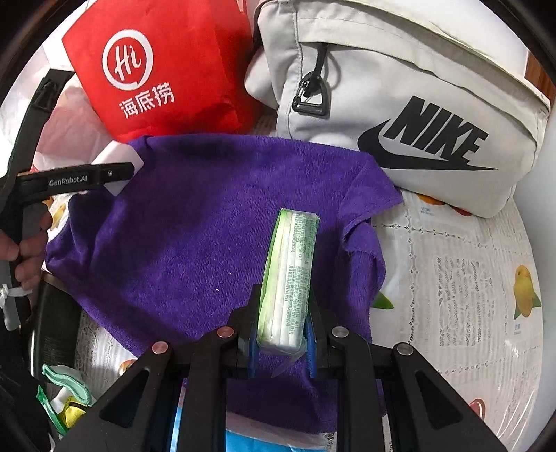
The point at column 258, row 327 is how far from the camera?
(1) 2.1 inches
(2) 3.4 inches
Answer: 2
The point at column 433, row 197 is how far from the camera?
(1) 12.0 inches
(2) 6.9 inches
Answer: 2
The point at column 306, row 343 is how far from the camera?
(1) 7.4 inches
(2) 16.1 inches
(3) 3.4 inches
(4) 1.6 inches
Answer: 3
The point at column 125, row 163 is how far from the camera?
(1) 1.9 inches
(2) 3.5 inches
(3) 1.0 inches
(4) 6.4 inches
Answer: 4
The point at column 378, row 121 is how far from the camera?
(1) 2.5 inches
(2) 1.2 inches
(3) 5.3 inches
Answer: 3
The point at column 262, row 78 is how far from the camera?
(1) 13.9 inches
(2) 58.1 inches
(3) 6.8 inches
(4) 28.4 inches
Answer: 3
